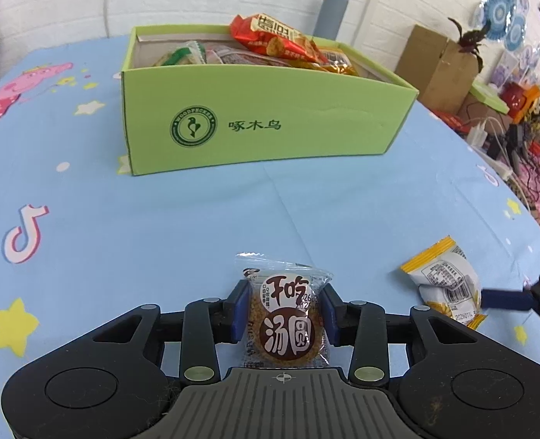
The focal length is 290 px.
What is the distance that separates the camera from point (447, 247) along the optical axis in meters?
0.202

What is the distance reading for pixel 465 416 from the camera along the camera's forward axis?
0.127 feet

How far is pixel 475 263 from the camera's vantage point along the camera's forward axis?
23.6 cm

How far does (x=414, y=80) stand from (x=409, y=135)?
566 mm

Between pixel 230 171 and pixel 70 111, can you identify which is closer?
pixel 230 171

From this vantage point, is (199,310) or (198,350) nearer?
(198,350)

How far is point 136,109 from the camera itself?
175 millimetres

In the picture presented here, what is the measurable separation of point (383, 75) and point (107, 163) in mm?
311

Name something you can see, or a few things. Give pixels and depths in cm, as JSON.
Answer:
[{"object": "blue cloth", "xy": [165, 219], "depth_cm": 19.6}]

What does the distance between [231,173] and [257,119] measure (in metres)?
0.050

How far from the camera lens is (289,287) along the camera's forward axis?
135 millimetres

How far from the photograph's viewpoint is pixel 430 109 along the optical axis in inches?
31.94

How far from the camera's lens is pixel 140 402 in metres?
0.049

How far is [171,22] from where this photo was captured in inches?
20.74

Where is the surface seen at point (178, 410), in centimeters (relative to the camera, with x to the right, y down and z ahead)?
(-2.0, 3.9, 4.8)

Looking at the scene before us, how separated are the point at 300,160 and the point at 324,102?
63mm

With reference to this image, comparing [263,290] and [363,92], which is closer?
[263,290]

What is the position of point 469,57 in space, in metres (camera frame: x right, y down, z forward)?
(0.625, -0.521, 0.647)
